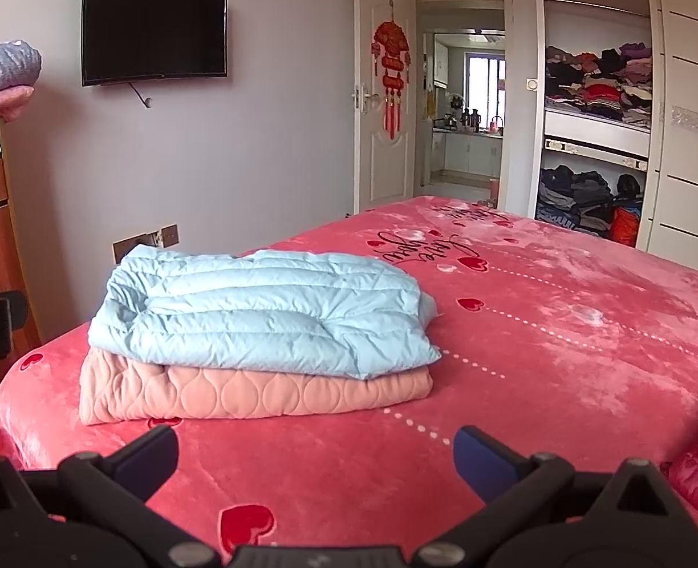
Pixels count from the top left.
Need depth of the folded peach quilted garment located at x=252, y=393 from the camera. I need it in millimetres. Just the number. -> 447
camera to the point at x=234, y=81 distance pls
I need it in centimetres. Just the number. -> 178.9
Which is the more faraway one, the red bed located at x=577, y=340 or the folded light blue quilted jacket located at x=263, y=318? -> red bed
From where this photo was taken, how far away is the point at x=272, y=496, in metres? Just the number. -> 0.360
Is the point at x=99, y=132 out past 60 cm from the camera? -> Yep.
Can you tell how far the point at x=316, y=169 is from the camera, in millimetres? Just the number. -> 2426
